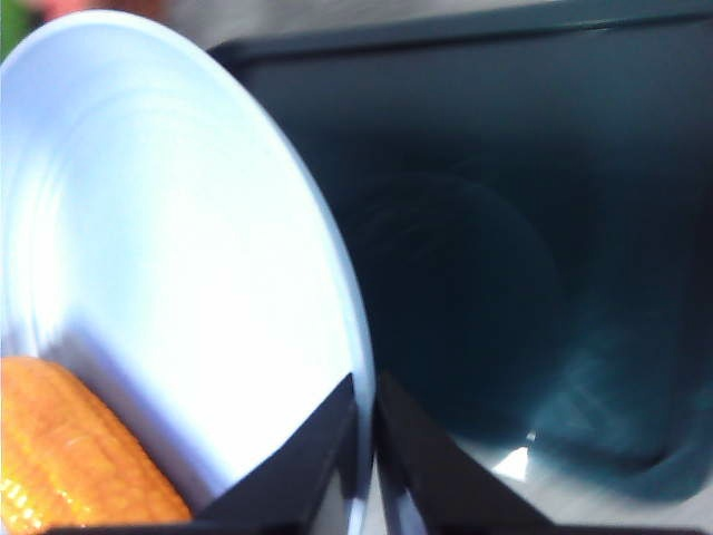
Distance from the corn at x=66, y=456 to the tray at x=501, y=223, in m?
about 0.172 metres
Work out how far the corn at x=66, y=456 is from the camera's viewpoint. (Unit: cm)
about 16.6 centimetres
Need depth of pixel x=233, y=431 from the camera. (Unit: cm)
about 16.6 centimetres
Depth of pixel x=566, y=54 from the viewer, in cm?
about 18.3 centimetres
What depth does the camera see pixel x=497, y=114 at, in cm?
about 19.5 centimetres
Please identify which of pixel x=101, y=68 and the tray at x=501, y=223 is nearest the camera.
pixel x=101, y=68
